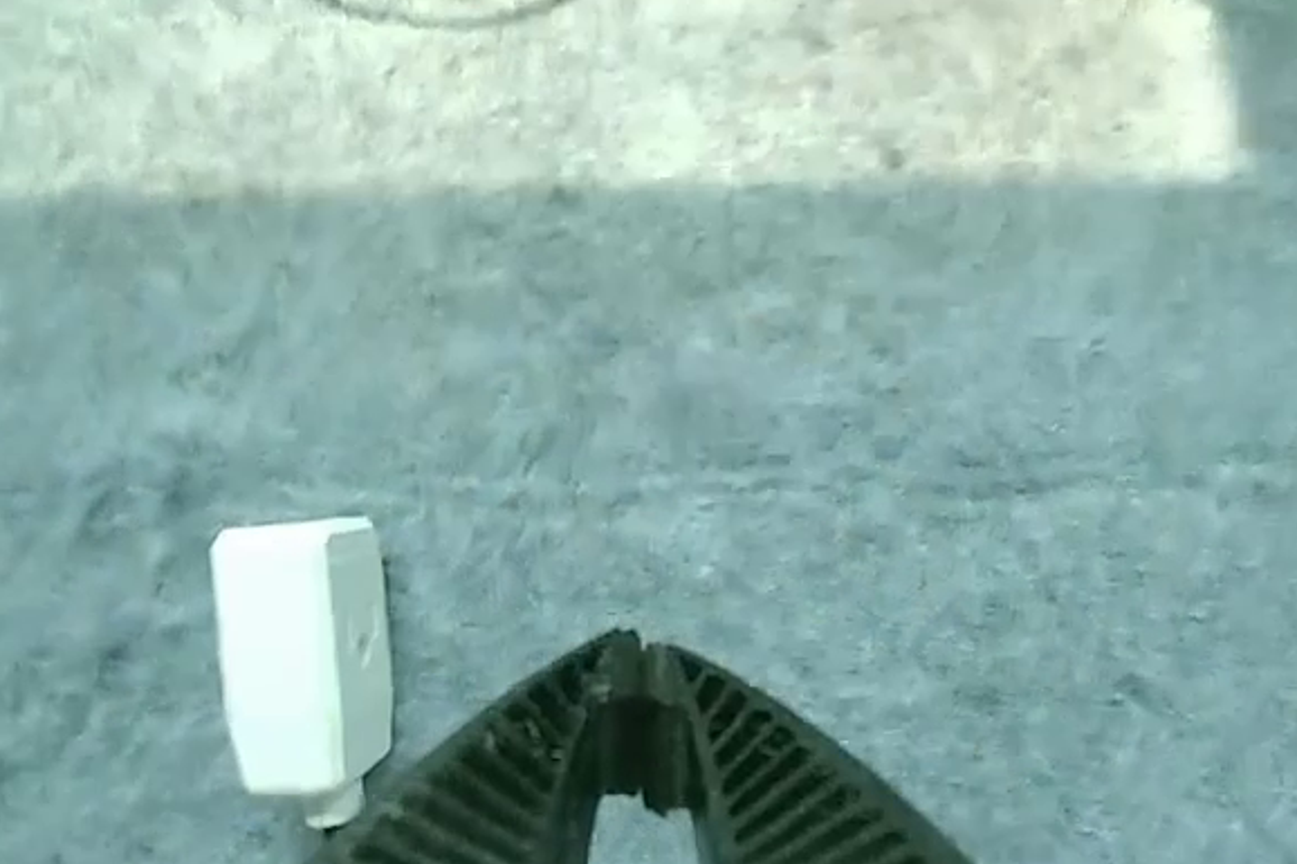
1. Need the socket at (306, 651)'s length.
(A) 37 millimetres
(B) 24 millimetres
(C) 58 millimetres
C
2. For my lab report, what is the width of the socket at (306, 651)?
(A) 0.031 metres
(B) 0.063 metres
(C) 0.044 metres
A
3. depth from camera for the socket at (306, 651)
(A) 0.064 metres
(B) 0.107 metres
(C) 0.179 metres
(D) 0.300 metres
C
